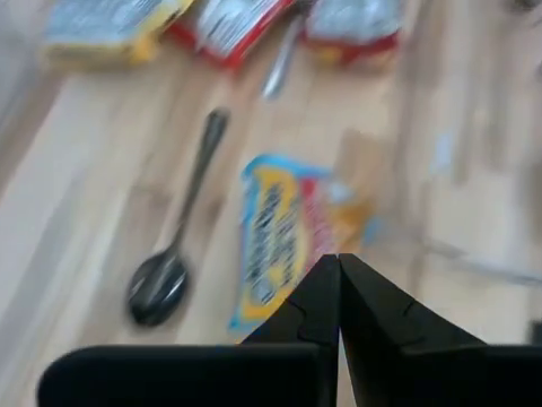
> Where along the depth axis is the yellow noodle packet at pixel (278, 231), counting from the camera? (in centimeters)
27.7 centimetres
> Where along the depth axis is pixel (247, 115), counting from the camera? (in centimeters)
36.2 centimetres
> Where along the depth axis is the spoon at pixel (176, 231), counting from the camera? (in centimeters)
32.5 centimetres
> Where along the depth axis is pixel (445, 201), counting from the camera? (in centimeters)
34.9 centimetres
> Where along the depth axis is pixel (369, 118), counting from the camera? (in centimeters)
37.0 centimetres
